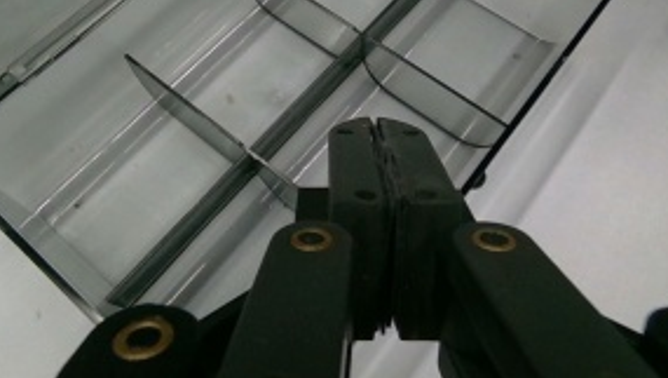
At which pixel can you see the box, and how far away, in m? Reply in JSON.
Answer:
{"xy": [191, 123], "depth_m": 0.183}

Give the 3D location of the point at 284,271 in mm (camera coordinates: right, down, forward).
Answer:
(-6, 11, 68)

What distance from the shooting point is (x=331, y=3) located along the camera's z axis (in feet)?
0.698

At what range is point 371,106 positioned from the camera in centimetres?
19.5

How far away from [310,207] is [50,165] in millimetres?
139

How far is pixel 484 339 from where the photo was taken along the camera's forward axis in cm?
6.5

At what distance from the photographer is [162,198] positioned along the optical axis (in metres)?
0.182

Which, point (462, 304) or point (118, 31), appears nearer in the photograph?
point (462, 304)

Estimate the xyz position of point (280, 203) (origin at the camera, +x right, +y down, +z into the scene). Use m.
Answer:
(-0.019, 0.005, 0.181)

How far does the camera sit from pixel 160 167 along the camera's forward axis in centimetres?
18.6

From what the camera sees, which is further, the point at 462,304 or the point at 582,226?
the point at 582,226

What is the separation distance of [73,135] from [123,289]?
2.54 inches

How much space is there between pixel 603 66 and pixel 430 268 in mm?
165

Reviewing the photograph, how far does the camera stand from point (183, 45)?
205 mm

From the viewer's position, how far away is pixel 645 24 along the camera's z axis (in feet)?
0.690

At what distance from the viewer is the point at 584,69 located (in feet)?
0.663

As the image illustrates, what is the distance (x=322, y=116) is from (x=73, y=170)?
9.3 centimetres

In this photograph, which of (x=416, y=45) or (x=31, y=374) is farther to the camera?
(x=416, y=45)
